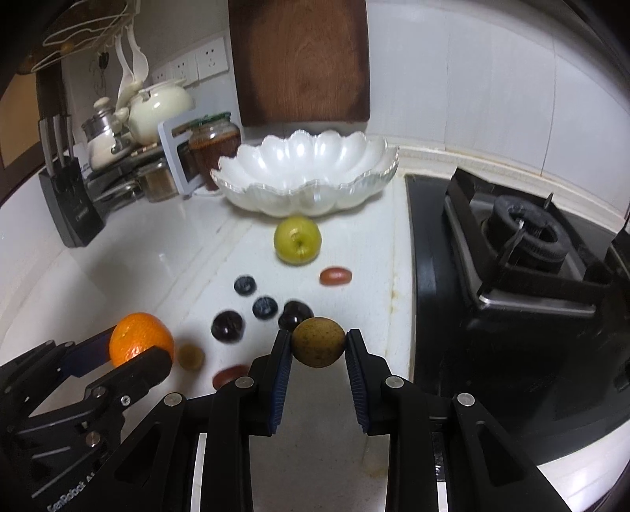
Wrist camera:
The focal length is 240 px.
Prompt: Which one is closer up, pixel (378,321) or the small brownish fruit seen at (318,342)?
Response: The small brownish fruit seen at (318,342) is closer to the camera.

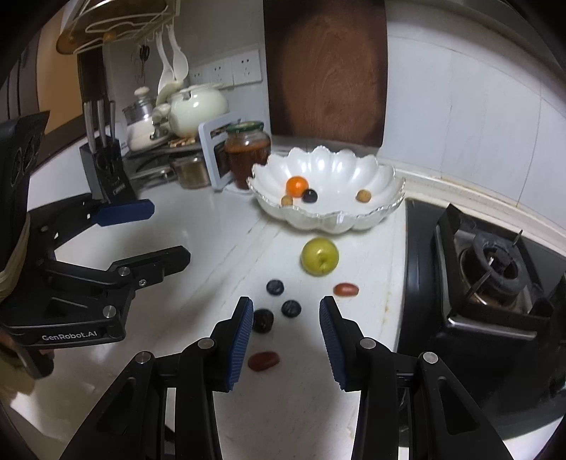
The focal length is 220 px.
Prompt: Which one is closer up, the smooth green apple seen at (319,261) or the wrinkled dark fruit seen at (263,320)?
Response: The wrinkled dark fruit is closer to the camera.

